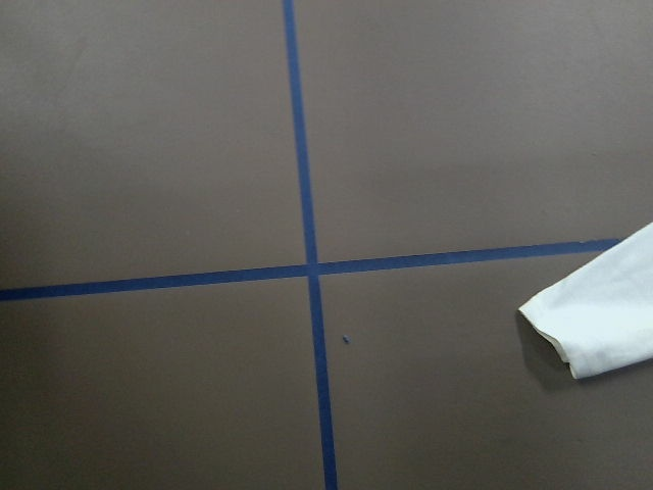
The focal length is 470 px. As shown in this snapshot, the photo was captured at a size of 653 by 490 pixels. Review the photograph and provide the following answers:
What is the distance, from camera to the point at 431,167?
0.40 meters

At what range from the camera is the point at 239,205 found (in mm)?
394

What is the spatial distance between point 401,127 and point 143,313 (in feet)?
0.86

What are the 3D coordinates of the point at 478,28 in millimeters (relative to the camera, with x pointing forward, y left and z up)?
(412, -131, 191)

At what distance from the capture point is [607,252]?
396 mm

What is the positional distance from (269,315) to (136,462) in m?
0.15

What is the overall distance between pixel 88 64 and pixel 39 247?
0.16 meters

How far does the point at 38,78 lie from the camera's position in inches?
15.79

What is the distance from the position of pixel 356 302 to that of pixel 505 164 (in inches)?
6.76

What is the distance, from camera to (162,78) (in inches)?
15.86

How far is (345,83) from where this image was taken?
0.41 metres

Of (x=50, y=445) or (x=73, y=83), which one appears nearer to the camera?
(x=50, y=445)

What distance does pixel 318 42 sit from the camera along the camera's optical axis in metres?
0.41

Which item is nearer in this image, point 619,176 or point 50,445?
point 50,445

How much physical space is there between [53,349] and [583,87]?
1.620 ft

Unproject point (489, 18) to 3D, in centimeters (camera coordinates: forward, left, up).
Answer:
(41.3, -14.1, 19.9)

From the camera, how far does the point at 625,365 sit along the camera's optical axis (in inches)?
15.25

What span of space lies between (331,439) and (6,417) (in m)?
0.26

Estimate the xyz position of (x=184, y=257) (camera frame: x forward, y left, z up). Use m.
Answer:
(0.389, 0.117, -0.008)

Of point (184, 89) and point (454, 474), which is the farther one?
point (184, 89)

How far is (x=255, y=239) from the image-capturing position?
15.43 inches
